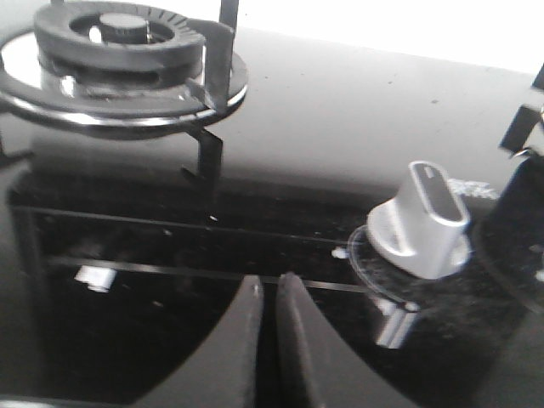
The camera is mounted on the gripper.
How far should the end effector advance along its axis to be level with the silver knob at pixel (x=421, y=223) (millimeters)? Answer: 51 millimeters forward.
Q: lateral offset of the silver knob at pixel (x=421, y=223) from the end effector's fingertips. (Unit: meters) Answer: It comes to 0.059 meters to the right.
